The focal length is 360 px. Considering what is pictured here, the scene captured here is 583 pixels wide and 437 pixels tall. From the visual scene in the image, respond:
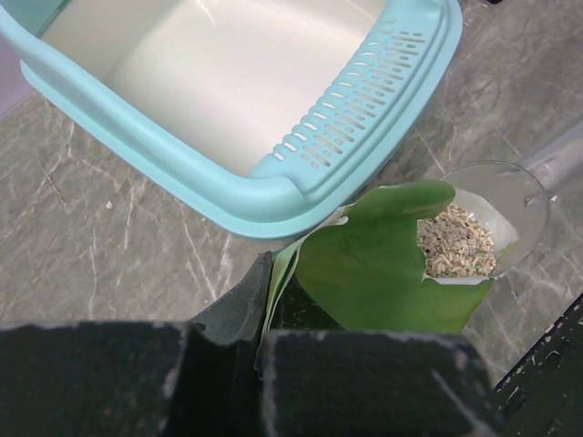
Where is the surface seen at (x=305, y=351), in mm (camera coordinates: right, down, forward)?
(1, 12, 33)

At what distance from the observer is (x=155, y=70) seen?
51.3 cm

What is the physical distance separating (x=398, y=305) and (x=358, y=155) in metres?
0.160

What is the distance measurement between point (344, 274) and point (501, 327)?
25.1 cm

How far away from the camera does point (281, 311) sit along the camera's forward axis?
0.088 metres

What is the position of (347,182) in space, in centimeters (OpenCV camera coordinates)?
(4.7, -3.2, 29.5)

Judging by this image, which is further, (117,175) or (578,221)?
(117,175)

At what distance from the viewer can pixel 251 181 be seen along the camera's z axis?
289 mm

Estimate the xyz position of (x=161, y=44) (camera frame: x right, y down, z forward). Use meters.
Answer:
(-0.192, -0.264, 0.528)

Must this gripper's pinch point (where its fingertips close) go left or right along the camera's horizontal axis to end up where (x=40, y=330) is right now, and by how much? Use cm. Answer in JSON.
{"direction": "left", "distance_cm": 1.8}

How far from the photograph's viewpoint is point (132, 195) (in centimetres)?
45.3

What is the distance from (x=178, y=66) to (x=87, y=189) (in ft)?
0.695

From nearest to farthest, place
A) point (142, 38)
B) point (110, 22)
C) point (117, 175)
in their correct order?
1. point (117, 175)
2. point (110, 22)
3. point (142, 38)

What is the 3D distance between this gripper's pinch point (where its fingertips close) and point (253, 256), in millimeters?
246

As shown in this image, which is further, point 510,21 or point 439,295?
point 510,21

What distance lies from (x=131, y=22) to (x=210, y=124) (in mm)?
222

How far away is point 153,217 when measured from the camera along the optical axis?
435mm

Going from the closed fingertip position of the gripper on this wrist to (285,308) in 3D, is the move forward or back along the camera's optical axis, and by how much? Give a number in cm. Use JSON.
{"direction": "back", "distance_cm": 5.9}

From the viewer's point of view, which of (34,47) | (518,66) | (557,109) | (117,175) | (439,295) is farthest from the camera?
(117,175)

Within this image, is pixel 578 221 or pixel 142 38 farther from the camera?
pixel 142 38

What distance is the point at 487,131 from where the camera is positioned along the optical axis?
38.8 cm

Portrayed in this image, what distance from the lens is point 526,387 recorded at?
0.302 metres

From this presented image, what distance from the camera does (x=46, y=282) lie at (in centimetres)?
43.3

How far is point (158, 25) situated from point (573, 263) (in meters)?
0.614

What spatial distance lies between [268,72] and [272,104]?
53mm

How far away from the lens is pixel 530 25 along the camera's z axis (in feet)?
1.387

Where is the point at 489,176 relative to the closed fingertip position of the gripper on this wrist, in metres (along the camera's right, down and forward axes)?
(0.108, -0.040, 0.031)
